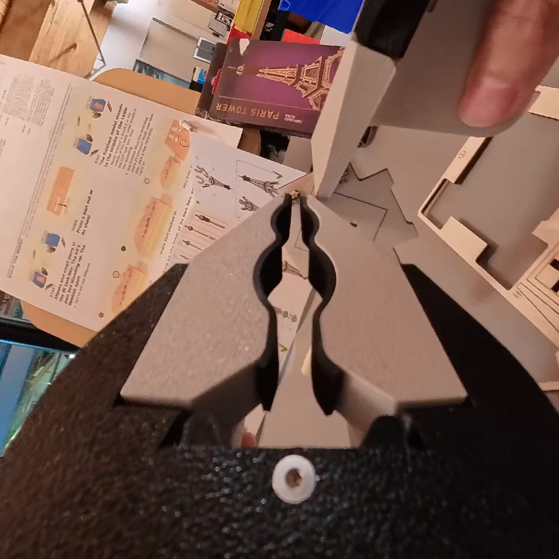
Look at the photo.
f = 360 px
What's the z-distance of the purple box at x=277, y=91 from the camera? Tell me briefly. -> The depth of the purple box at x=277, y=91 is 0.353 m.
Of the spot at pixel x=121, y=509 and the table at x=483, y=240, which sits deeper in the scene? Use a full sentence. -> Seen from the camera, of the spot at pixel x=121, y=509 and the table at x=483, y=240 the further one is the table at x=483, y=240.
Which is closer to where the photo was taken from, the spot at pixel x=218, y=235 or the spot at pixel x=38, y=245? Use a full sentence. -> Comparing the spot at pixel x=218, y=235 and the spot at pixel x=38, y=245, the smaller distance from the camera belongs to the spot at pixel x=218, y=235.
